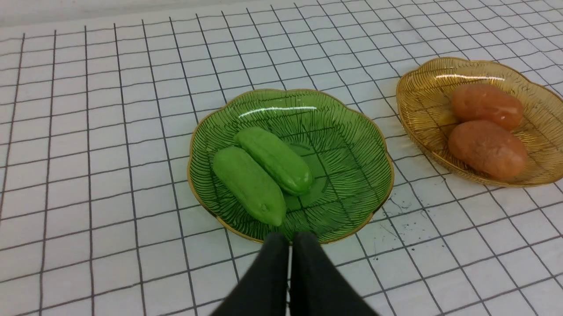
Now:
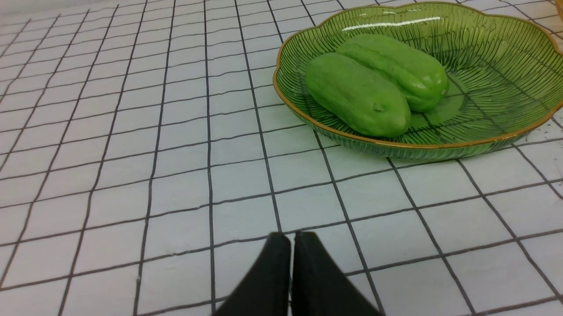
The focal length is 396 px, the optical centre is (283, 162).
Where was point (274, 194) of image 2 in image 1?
[189, 271]
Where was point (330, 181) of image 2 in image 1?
[230, 258]
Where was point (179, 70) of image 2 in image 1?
[100, 134]
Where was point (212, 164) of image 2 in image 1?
[139, 244]
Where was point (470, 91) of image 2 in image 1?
[331, 173]
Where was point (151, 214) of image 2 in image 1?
[95, 292]
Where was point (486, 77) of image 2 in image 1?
[344, 160]
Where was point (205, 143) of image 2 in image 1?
[131, 221]
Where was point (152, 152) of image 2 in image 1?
[87, 231]
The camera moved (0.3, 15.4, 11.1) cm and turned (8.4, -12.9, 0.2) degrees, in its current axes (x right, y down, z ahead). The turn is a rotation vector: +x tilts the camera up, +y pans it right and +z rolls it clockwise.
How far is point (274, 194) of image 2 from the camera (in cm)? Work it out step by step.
Match in image 1: (189, 271)
Lens distortion: small
With the camera's turn undone = (189, 271) rotated by (-8.4, 12.9, -0.2) degrees = (278, 333)
Parallax in y = 333 - 194 = 139 px
Pixels from centre = 333 - 162 = 171 px
Depth = (focal length * move down - pixels from centre * move ahead) / parallax = (396 * 15.4 - 171 * 11.1) / 139 = (6098.4 - 1898.1) / 139 = 4200.3 / 139 = 30.2 cm
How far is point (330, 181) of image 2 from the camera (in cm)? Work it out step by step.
Match in image 1: (230, 258)
Lens distortion: small
With the camera's turn undone = (230, 258) rotated by (-8.4, 12.9, -0.2) degrees = (320, 322)
Parallax in y = 322 - 181 = 141 px
Pixels from centre = 322 - 162 = 160 px
Depth = (focal length * move down - pixels from centre * move ahead) / parallax = (396 * 15.4 - 160 * 11.1) / 141 = (6098.4 - 1776) / 141 = 4322.4 / 141 = 30.7 cm
